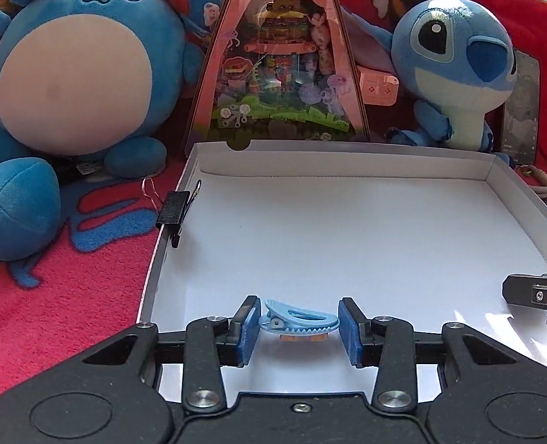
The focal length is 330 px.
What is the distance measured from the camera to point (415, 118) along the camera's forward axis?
0.30m

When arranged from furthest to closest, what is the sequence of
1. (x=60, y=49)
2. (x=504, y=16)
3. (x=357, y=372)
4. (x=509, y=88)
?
(x=504, y=16)
(x=509, y=88)
(x=60, y=49)
(x=357, y=372)

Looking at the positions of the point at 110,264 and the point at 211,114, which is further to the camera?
the point at 211,114

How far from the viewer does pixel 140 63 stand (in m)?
0.22

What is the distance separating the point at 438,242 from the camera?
0.722 ft

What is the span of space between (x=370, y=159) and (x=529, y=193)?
15.6 centimetres

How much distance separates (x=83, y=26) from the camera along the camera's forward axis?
188 millimetres

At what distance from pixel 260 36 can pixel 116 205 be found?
0.613ft

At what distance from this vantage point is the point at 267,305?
0.16 meters

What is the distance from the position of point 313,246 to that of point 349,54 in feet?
0.51

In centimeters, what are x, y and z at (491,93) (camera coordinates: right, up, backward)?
(20.3, 12.4, -24.0)

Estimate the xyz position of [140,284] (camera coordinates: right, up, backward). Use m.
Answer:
(-0.083, -0.038, -0.187)

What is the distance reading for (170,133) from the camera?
0.995 feet

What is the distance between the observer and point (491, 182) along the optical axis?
28.2 centimetres

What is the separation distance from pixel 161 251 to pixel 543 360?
244mm

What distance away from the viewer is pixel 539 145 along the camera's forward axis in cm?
34.4

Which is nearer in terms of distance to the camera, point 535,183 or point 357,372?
point 357,372

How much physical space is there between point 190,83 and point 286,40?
0.09m

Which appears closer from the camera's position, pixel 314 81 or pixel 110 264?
pixel 110 264

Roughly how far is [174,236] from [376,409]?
16.0cm

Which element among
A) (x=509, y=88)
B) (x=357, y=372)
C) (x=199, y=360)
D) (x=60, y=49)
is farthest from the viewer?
(x=509, y=88)

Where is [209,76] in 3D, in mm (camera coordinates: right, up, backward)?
(-57, 125, -260)

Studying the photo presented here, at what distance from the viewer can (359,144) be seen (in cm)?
26.9
